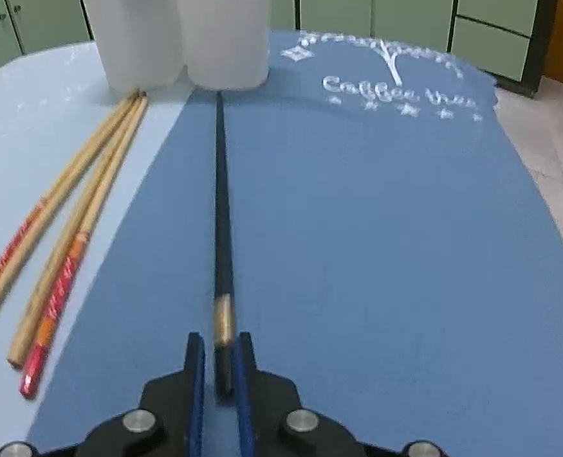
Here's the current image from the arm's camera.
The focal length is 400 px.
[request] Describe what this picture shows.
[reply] A gripper is positioned around a dark chopstick on a table, with more chopsticks to the left and two white containers behind them.
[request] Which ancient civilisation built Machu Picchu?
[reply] Machu Picchu was built by the Inca.
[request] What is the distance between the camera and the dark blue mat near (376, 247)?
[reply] 0.183 m
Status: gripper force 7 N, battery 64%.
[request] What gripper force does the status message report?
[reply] The reported gripper force is 7 N.
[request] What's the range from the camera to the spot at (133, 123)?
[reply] 0.257 m
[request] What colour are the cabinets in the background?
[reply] The cabinets are green.
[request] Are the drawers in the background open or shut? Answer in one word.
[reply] Shut
